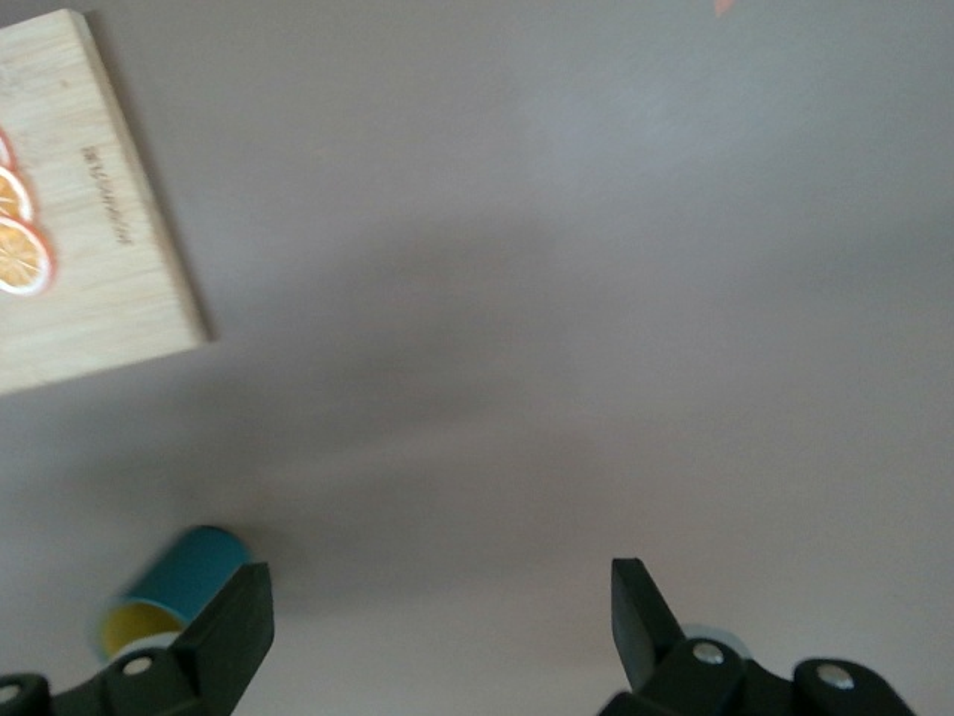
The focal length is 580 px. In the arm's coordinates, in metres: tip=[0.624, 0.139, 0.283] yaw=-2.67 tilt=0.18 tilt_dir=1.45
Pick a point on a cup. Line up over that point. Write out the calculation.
Cup: at (196, 567)
Spot straight below the gripper: (500, 342)
Offset right in the picture ≈ -0.238 m
Offset up in the picture ≈ -0.173 m
Picture right, in the arm's axes = (cos(yaw), sin(yaw)) = (cos(-2.67), sin(-2.67)) = (-0.891, -0.454)
Picture up, in the arm's axes = (-sin(yaw), cos(yaw)) = (0.454, -0.891)
Move = offset right · picture right + offset up · picture up = -0.238 · (-0.891, -0.454) + (-0.173) · (0.454, -0.891) = (0.134, 0.262) m
Target = tip + move = (0.624, 0.139) + (0.134, 0.262) = (0.758, 0.401) m
Distance to move = √(0.134² + 0.262²) = 0.294 m
Lined up before the move (within 0.02 m)? 0.294 ≥ 0.02, so no
